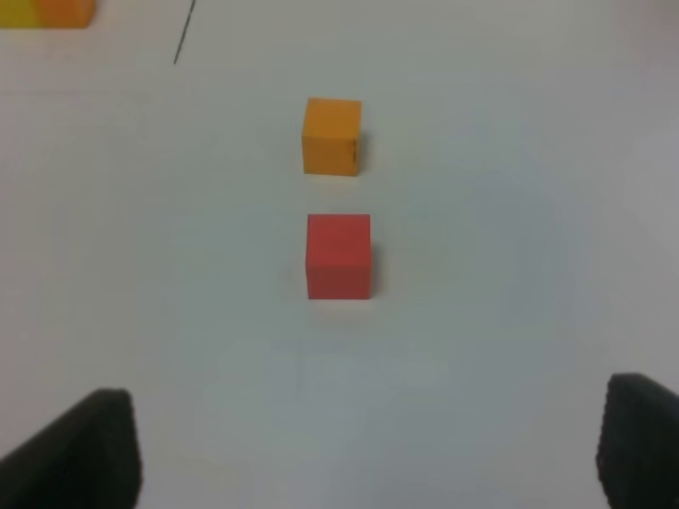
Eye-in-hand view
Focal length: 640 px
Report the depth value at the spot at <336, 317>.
About 41.0cm
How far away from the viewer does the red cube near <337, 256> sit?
About 39.2cm
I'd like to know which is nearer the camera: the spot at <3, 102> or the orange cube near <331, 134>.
The orange cube near <331, 134>
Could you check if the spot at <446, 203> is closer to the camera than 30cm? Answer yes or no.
No
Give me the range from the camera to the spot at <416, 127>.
About 52.2cm
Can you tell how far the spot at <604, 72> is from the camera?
About 57.0cm
